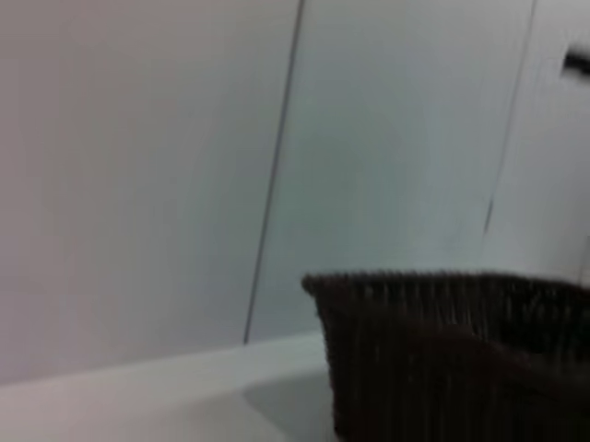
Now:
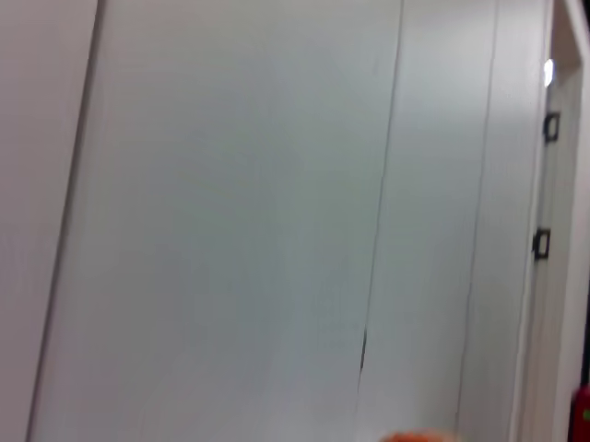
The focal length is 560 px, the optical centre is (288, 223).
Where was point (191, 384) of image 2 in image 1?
[356, 200]
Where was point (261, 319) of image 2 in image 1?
[407, 162]
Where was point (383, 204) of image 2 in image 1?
[520, 76]
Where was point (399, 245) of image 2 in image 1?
[534, 114]
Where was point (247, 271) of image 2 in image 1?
[399, 124]
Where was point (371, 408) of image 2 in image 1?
[494, 249]
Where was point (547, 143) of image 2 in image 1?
out of view
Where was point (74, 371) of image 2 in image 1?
[288, 177]
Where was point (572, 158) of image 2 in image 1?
out of view
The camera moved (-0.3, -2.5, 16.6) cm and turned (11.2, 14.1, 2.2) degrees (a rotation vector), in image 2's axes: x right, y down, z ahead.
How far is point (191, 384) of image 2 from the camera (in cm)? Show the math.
Match in image 1: (356, 200)
Lens distortion: small
With the camera's turn undone = (356, 200) rotated by (-11.2, -14.1, -2.2) degrees = (218, 311)
Shift in y = 311 - 384 = -73 px
Pixels from centre = 311 - 223 = 88 px
Depth = (focal length * move down - pixels from centre * move ahead) / shift = (560 * (-2.5) - 88 * 16.6) / (-73) = (-1400 - 1460.8) / (-73) = -2860.8 / (-73) = 39.2 cm
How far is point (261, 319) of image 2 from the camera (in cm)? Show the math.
Match in image 1: (407, 162)
Lens distortion: small
With the camera's turn undone = (407, 162) rotated by (-11.2, -14.1, -2.2) degrees = (267, 271)
Shift in y = 271 - 319 = -48 px
Pixels from centre = 271 - 223 = 48 px
Depth = (focal length * move down - pixels from centre * move ahead) / shift = (560 * (-2.5) - 48 * 16.6) / (-48) = (-1400 - 796.8) / (-48) = -2196.8 / (-48) = 45.8 cm
